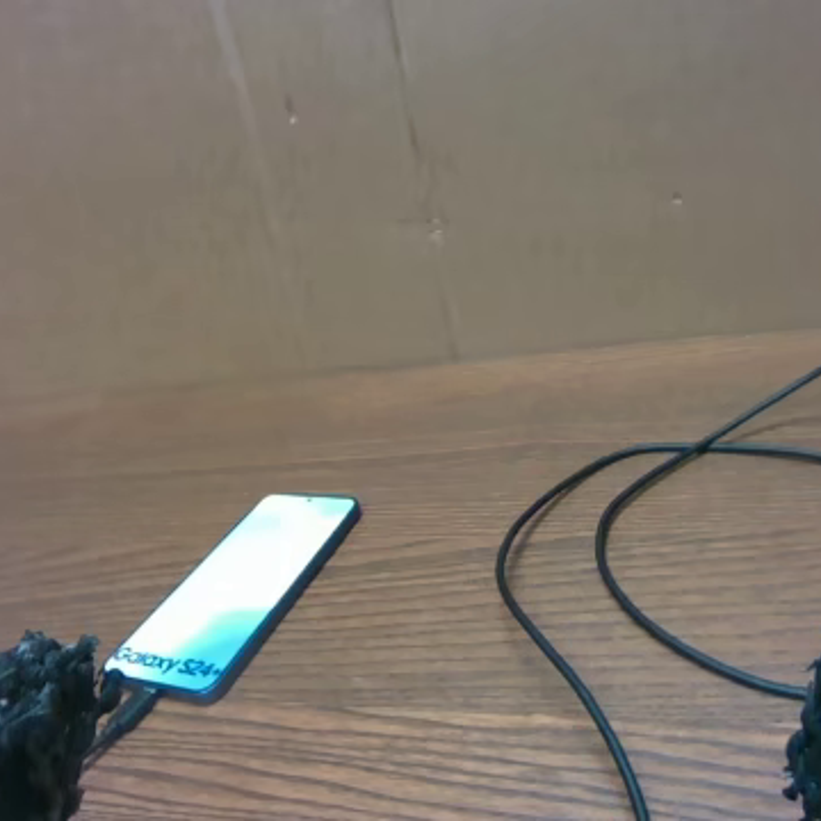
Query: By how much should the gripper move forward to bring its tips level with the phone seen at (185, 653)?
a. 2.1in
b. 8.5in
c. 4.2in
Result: b
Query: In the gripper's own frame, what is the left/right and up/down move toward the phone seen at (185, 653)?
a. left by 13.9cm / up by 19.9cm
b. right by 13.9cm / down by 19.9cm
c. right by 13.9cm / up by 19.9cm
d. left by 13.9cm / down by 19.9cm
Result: d
